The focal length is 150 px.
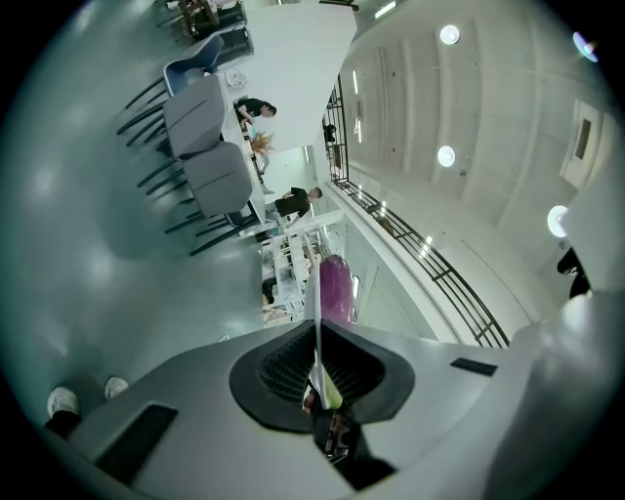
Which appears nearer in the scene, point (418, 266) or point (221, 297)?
point (221, 297)

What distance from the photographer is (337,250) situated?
341.8cm

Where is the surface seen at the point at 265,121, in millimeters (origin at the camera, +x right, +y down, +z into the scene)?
(-1213, -3095, 2835)

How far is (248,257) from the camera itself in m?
2.819

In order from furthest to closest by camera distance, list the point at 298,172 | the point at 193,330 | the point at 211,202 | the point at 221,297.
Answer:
the point at 298,172, the point at 221,297, the point at 193,330, the point at 211,202

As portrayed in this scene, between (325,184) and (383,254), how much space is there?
13.521 ft

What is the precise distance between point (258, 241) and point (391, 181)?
6.270 metres

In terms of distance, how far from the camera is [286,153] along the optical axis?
5.615 metres

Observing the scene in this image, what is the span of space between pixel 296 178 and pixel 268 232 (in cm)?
415.1

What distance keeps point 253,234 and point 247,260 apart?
3.320 ft

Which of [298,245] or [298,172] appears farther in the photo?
[298,172]

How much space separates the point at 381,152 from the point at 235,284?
26.765 feet

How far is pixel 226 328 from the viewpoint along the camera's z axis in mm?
1394

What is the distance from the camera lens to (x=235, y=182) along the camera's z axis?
75.3cm

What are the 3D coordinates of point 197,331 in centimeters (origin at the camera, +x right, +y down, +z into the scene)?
(-100.3, 71.2, 96.8)

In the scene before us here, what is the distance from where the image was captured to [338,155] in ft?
17.922

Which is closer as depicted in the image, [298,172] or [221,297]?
[221,297]

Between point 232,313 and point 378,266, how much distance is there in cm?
307.5

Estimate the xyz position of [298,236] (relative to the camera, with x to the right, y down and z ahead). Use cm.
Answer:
(-44.1, -31.1, 386.7)

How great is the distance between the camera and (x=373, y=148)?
6.591 m

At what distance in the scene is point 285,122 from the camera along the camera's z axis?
300.1cm

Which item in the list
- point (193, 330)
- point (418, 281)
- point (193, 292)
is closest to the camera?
point (193, 330)

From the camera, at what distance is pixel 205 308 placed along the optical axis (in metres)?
1.179
